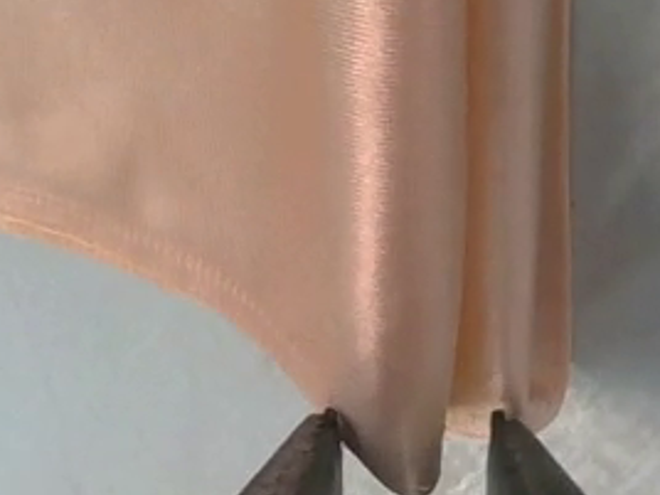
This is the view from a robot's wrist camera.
Prompt: the depth at the spot at (294, 161)?
A. 0.247 m
B. 0.108 m
C. 0.164 m
Response: C. 0.164 m

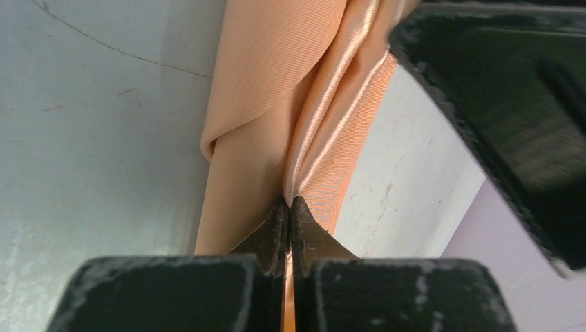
Prompt: the depth at the spot at (427, 167)?
A. 0.321 m
B. 0.161 m
Response: A. 0.321 m

